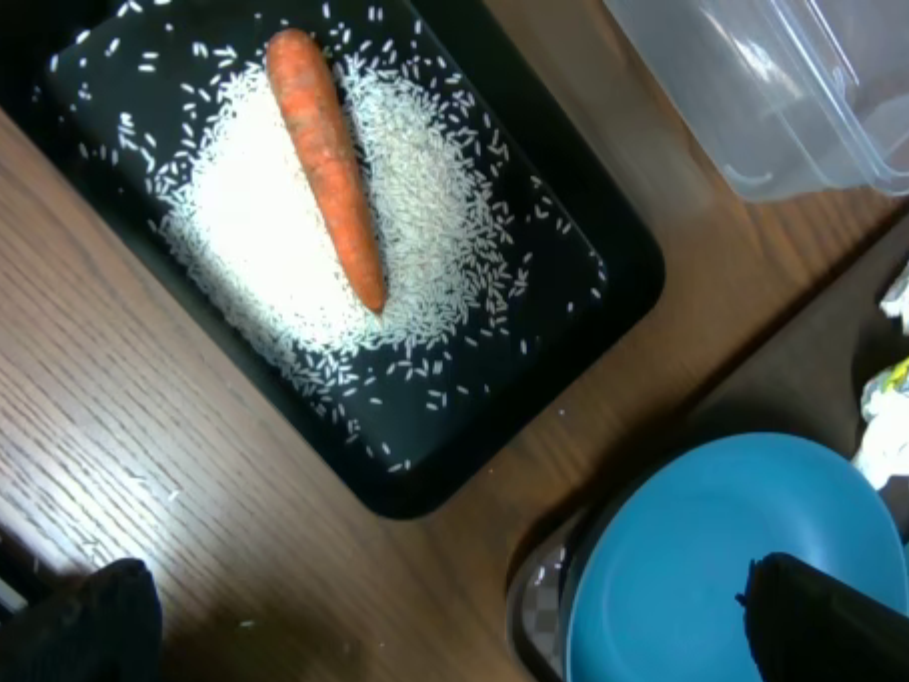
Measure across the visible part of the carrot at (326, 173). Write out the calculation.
Real size ≈ 2.3 cm
Opposite edges: (310, 180), (356, 162)
Apparent size = √((356 − 310)² + (180 − 162)²) = 49 px
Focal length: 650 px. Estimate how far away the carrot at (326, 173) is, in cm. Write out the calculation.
Depth = focal length × real size ÷ apparent size = 650 × 2.3 ÷ 49 = 30.5 cm
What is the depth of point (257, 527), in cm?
31.2
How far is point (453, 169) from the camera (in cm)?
32.3
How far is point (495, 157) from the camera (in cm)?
32.8
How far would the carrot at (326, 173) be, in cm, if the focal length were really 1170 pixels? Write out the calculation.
Depth = focal length × real size ÷ apparent size = 1170 × 2.3 ÷ 49 = 54.9 cm
